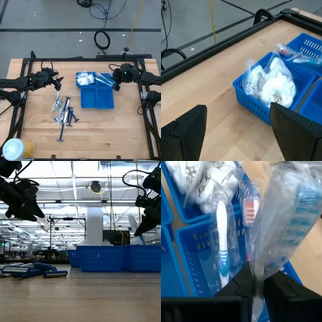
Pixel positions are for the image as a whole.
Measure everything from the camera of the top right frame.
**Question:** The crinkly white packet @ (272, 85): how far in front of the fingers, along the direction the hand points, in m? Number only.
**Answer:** 0.142

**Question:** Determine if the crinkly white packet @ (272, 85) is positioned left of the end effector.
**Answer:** no

